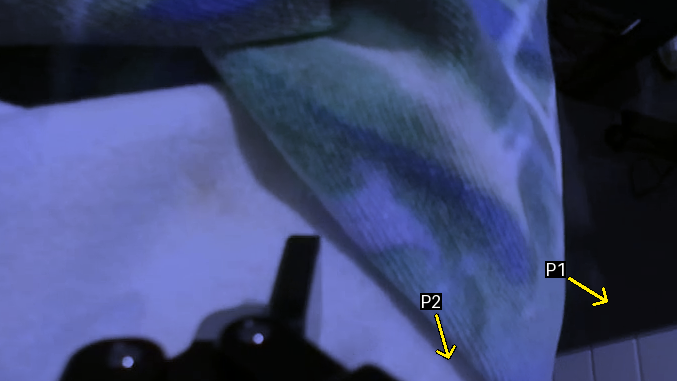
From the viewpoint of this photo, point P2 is 19.2 centimeters away.
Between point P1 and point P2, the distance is 146.8 centimeters.
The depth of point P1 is 154.0 centimeters.
